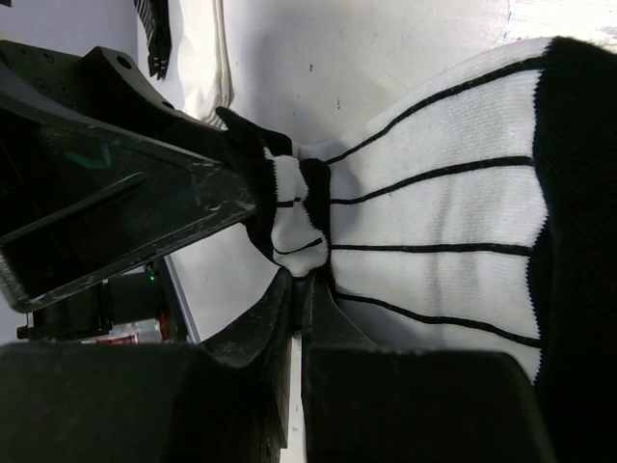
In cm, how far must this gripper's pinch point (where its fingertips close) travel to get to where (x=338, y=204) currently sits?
3.2

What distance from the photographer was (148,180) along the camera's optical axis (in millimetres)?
116

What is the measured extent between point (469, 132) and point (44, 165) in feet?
0.420

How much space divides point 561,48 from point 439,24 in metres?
0.038

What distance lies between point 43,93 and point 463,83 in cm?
16.1

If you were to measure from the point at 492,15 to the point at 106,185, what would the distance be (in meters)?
0.117

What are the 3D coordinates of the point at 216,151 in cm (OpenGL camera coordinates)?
(-3.9, 3.0, -14.7)

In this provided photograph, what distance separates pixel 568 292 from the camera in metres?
0.065

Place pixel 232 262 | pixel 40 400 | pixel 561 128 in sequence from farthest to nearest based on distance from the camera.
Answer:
pixel 232 262, pixel 561 128, pixel 40 400

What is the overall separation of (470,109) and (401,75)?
0.034m

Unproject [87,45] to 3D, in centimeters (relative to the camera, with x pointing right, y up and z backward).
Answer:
(-33.3, 26.7, -54.4)

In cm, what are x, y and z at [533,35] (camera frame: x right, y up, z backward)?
(4.6, 4.1, -7.9)

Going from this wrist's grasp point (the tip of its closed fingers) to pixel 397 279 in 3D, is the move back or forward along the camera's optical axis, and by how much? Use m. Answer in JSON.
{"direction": "back", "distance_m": 0.038}

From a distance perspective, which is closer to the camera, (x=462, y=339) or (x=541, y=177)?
(x=541, y=177)

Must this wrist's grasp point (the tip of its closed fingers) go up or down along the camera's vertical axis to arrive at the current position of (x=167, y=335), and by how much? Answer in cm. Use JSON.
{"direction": "down", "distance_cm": 11.2}

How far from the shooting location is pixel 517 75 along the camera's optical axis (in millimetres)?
76

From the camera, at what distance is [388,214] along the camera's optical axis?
0.115 m

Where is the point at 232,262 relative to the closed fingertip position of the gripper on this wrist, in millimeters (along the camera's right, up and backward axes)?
(-53, -5, -115)

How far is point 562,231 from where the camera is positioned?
0.066 m

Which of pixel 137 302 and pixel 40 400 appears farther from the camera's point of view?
pixel 137 302

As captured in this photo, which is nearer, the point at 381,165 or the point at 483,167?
the point at 483,167

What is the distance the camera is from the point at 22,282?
11.8cm

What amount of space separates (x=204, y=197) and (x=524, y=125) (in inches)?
3.36

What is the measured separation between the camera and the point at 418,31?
106mm

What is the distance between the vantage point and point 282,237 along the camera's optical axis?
131 millimetres

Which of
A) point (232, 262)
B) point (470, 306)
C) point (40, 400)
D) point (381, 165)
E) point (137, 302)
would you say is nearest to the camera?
point (40, 400)

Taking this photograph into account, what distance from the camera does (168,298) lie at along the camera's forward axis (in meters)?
0.452
